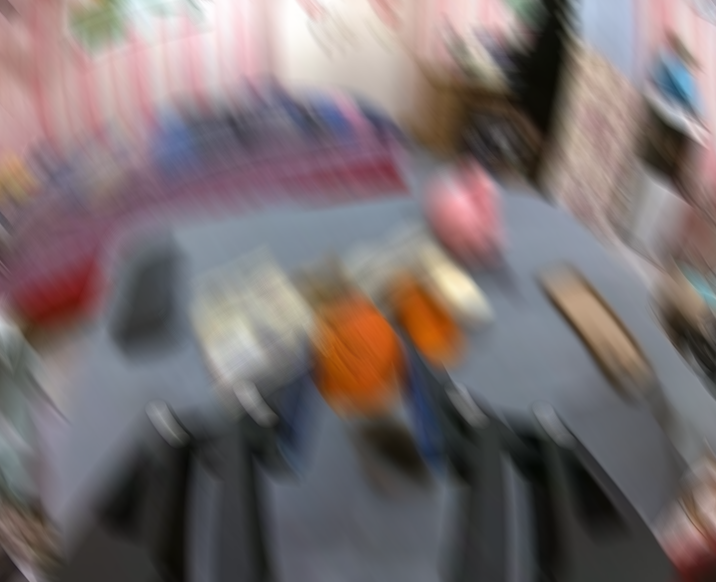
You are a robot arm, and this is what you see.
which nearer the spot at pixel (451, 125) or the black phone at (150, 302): The black phone at (150, 302).
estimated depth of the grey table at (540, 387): 199 mm.
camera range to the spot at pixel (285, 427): 70 mm.
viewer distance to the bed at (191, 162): 824 mm.
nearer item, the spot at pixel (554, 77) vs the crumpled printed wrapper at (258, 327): The crumpled printed wrapper at (258, 327).
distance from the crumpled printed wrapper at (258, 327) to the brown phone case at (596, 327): 324 mm.
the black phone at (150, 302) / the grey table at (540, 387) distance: 365 mm.
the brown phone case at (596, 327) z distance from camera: 236 mm.
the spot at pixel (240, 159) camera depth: 912 mm.
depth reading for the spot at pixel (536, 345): 230 mm.
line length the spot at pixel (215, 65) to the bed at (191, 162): 2111 mm.
